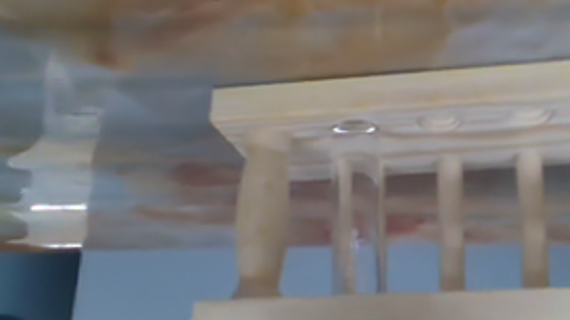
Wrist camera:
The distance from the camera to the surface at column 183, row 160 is 36.4 centimetres.
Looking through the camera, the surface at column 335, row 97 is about 28.3 centimetres away.
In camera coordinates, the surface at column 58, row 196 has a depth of 41.5 centimetres.
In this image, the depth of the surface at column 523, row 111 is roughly 27.7 centimetres.
